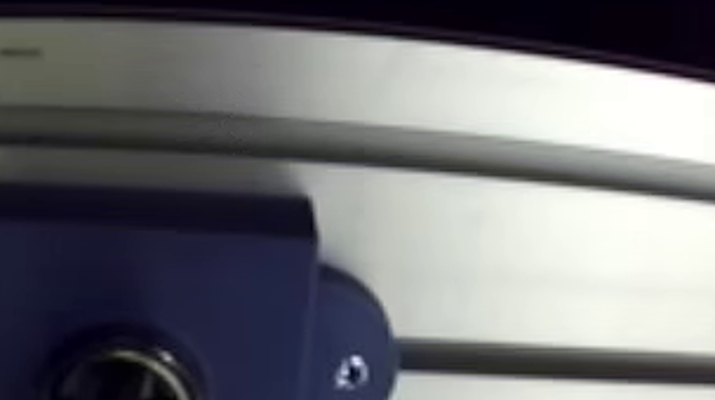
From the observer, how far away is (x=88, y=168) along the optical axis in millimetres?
191

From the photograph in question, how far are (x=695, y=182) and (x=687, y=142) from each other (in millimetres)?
15

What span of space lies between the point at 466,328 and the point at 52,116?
10.7 centimetres

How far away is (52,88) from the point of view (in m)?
0.184

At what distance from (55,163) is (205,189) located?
0.034m

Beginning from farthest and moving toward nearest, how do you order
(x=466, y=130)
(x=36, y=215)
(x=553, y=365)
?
(x=553, y=365)
(x=466, y=130)
(x=36, y=215)

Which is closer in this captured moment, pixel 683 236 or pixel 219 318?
pixel 219 318

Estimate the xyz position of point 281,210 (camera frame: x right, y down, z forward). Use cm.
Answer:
(-1.6, 0.2, 18.8)

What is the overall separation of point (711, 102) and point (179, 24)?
0.121m

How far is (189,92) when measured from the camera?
18.8 centimetres

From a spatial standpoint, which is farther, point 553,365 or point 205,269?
point 553,365

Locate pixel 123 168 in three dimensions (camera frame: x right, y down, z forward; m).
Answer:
(-0.051, -0.007, 0.192)

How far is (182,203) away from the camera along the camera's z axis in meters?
0.186

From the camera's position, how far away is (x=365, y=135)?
20.1 centimetres

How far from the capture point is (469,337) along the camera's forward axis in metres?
0.214

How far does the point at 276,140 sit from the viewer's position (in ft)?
0.652

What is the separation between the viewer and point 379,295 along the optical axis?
0.208 metres

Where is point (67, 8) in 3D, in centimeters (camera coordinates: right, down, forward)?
(-6.1, -4.2, 18.2)

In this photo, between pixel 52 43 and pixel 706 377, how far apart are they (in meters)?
0.184

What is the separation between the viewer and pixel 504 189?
202 mm

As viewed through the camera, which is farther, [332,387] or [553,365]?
[553,365]

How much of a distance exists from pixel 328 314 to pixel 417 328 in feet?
0.083

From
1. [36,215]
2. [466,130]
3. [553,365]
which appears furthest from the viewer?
[553,365]
